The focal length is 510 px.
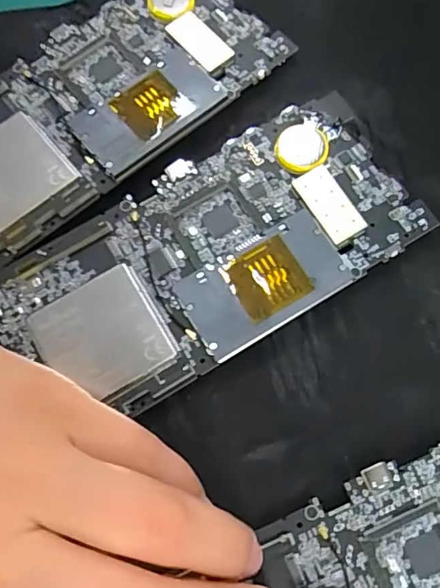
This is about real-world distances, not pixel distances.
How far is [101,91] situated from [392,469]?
181 millimetres

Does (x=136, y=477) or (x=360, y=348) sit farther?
(x=360, y=348)

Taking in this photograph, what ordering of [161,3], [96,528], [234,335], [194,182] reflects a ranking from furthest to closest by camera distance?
1. [161,3]
2. [194,182]
3. [234,335]
4. [96,528]

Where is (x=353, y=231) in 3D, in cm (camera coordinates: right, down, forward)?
(4.9, -2.3, 18.3)

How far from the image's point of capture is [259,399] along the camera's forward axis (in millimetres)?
180

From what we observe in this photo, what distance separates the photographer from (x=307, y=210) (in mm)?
185

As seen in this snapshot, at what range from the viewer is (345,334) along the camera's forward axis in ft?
0.597

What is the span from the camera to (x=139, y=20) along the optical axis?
8.80 inches

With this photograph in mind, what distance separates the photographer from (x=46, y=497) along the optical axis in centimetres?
12.1

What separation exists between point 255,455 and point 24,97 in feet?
0.552

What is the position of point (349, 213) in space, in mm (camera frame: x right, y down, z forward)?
(47, -29, 184)

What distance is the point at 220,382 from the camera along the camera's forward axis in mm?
181

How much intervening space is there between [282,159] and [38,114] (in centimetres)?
10.0

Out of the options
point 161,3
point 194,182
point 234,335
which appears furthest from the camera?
point 161,3

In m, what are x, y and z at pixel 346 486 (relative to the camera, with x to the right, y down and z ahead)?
(0.040, 0.062, 0.159)

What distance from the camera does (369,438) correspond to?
17.2 centimetres

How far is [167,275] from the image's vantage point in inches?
7.38

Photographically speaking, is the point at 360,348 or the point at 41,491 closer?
the point at 41,491

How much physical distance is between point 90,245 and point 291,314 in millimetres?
79

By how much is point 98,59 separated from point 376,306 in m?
0.153

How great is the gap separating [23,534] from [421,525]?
11.3cm

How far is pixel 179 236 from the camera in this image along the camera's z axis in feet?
0.628

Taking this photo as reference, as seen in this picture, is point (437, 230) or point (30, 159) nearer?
point (437, 230)
